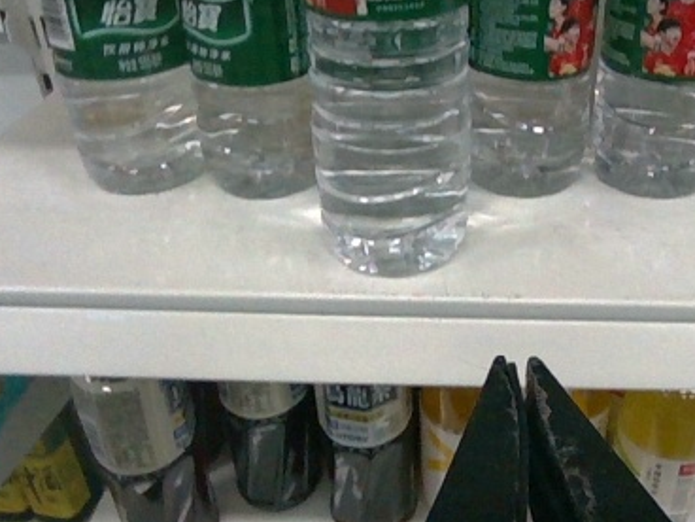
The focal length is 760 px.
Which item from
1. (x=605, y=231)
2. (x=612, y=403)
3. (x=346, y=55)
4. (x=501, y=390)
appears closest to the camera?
(x=501, y=390)

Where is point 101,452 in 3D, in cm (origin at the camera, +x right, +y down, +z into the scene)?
(-14.9, 11.7, 49.3)

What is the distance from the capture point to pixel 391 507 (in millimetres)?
535

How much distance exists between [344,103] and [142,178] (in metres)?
0.145

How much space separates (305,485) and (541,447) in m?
0.518

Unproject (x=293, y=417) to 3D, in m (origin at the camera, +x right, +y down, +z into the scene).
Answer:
(-0.035, 0.107, 0.534)

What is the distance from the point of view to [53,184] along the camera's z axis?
405mm

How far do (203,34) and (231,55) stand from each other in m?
0.015

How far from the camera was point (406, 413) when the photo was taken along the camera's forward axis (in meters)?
0.500

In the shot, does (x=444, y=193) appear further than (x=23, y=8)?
No

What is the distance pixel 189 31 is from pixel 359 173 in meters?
0.108

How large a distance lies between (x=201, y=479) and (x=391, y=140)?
33.7cm

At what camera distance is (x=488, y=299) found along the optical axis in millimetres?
298

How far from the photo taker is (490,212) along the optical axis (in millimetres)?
354

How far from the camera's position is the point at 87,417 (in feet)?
1.565

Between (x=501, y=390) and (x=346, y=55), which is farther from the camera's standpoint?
(x=346, y=55)

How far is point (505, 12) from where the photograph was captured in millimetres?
310

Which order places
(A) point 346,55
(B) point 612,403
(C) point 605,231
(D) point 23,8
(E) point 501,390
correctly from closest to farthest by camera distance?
(E) point 501,390 → (A) point 346,55 → (C) point 605,231 → (B) point 612,403 → (D) point 23,8

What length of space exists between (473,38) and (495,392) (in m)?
0.269

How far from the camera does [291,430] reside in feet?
1.768

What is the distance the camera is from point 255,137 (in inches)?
14.08

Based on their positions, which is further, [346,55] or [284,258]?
[284,258]

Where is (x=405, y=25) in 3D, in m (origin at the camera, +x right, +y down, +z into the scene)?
(0.019, -0.079, 0.250)
